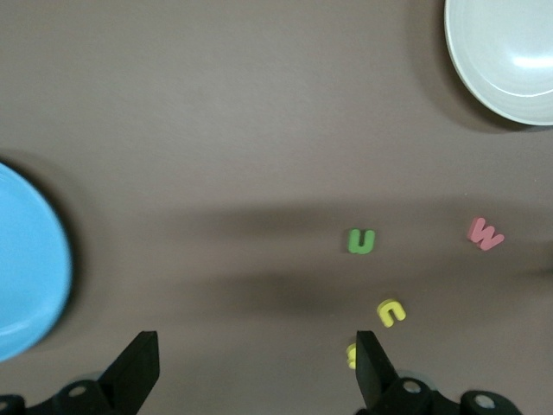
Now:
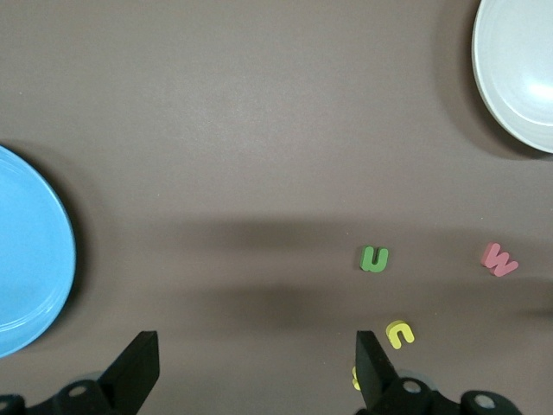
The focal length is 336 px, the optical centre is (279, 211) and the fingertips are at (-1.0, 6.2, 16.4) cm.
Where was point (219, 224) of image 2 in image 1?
[205, 216]
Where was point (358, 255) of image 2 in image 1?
[344, 239]
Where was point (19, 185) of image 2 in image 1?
[7, 192]
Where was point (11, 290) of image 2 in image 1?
[11, 294]
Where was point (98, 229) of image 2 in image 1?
[90, 230]
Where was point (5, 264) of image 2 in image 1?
[2, 271]
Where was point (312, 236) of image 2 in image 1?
[297, 223]
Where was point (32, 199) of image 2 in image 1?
[21, 205]
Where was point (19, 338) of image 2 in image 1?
[20, 340]
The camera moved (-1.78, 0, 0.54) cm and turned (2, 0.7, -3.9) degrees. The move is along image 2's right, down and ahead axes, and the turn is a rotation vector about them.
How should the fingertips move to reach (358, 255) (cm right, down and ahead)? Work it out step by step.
In image 1: (344, 239)
Lens distortion: small
With the camera's turn undone = (344, 239) rotated by (-2, -0.7, 3.9) degrees = (338, 255)
Disparity in x = 338 − 358 = -20 px
Pixels from centre = 338 − 279 = 59 px
Depth = (focal length × move right − pixels from centre × move ahead) ÷ disparity = (336 × (-1.78) − 59 × 0.54) ÷ (-20) = (-598.08 − 31.86) ÷ (-20) = -629.94 ÷ (-20) = 31.5 cm
Right of the camera = (x − centre x) × depth ÷ focal length = (358 − 279) × 31.5 ÷ 336 = 7.4 cm
Down from the camera = (y − centre y) × depth ÷ focal length = (255 − 211) × 31.5 ÷ 336 = 4.1 cm
From the fingertips = (right, down, depth) − fingertips = (7.4, 4.1, 31.5) − (-1.0, 6.2, 16.4) = (8.4, -2.1, 15.1) cm
If I closed now, would that point be between the fingertips? no
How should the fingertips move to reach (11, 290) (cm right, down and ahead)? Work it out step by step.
In image 1: (11, 294)
Lens distortion: small
With the camera's turn undone = (11, 294) rotated by (-2, -0.7, 3.9) degrees = (-4, 288)
Disparity in x = -4 − 11 = -15 px
Pixels from centre = -4 − 279 = -283 px
Depth = (focal length × move right − pixels from centre × move ahead) ÷ disparity = (336 × (-1.78) − (-283) × 0.54) ÷ (-15) = (-598.08 − (-152.82)) ÷ (-15) = -445.26 ÷ (-15) = 29.7 cm
Right of the camera ≈ -23.9 cm
Down from the camera ≈ 7.0 cm
From the fingertips = (right, down, depth) − fingertips = (-23.9, 7.0, 29.7) − (-1.0, 6.2, 16.4) = (-22.9, 0.8, 13.3) cm
If I closed now, would that point be between the fingertips? no
